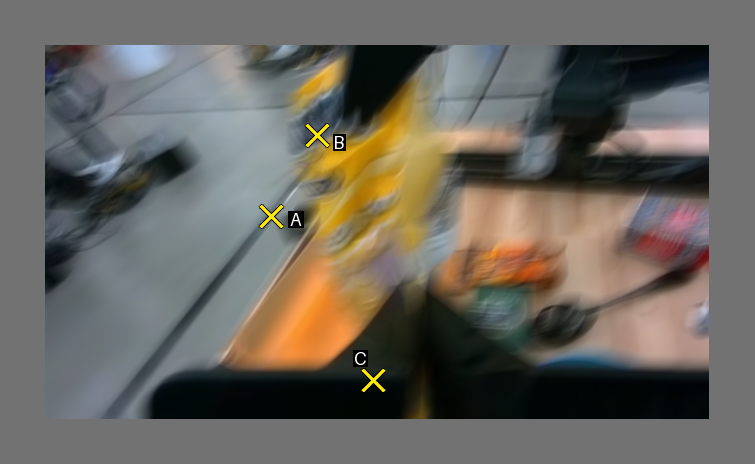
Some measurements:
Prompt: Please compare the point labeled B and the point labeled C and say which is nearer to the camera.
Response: The point labeled C is closest.

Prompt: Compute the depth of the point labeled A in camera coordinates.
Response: The camera is 204.5 cm from the point labeled A.

